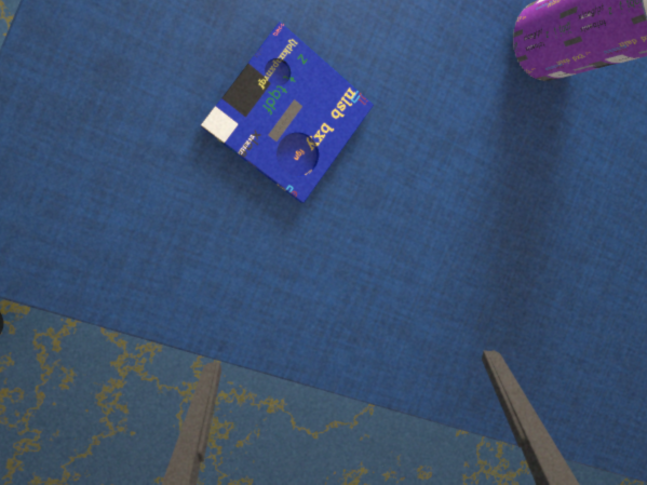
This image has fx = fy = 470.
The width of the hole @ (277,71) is 19 mm.
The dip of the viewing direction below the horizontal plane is 71 degrees.
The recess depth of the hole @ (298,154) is 7 mm.
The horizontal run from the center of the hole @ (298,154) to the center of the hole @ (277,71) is 58 mm.
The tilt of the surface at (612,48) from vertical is 0 degrees.
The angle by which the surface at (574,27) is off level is 90 degrees.
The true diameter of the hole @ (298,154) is 31 mm.
